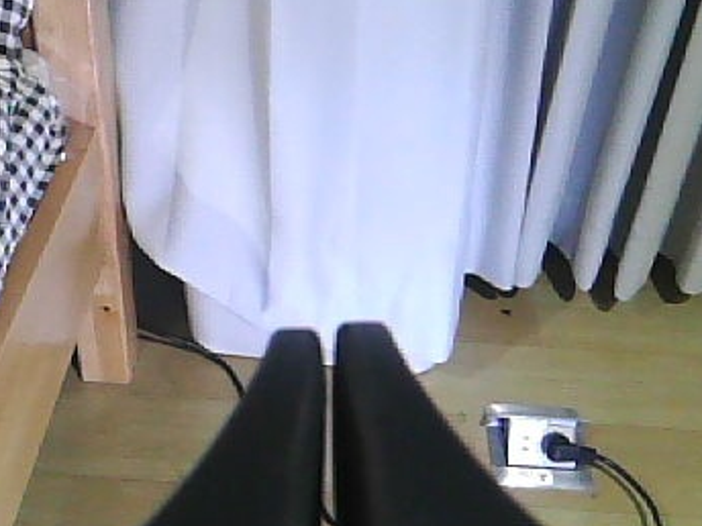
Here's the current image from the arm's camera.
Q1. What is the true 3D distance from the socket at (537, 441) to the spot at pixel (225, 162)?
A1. About 52.0 centimeters, straight-line.

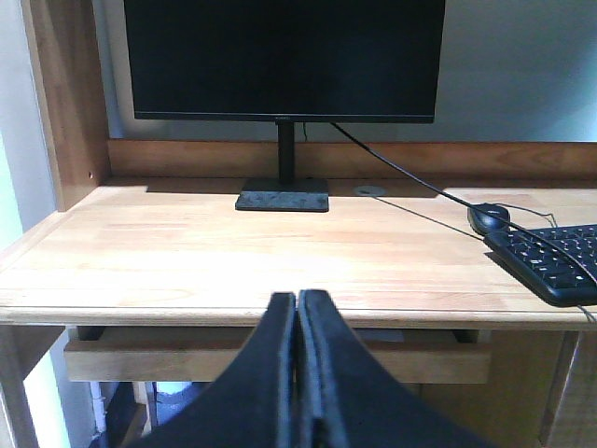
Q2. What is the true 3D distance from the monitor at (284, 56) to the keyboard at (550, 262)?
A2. About 54.0 centimeters, straight-line.

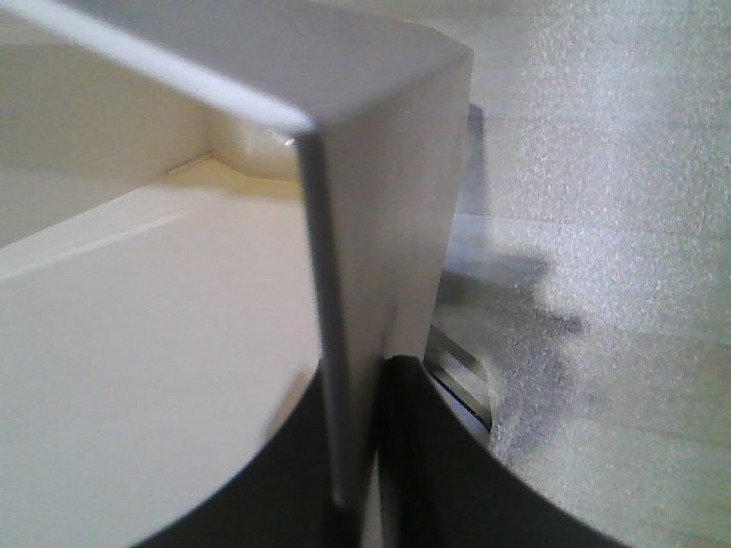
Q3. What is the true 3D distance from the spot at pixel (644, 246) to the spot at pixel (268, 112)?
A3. About 73.8 centimeters, straight-line.

